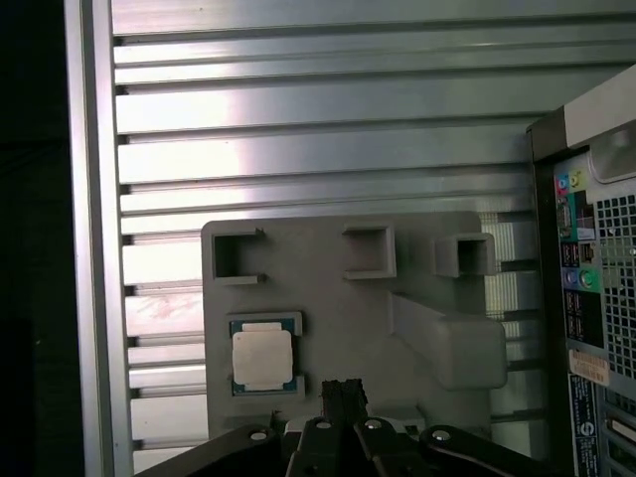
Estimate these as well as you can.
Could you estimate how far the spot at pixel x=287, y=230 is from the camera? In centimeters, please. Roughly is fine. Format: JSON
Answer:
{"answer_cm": 30}
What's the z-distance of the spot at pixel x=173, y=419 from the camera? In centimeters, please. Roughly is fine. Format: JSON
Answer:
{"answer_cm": 30}
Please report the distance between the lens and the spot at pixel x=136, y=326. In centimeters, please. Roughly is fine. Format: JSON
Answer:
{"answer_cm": 31}
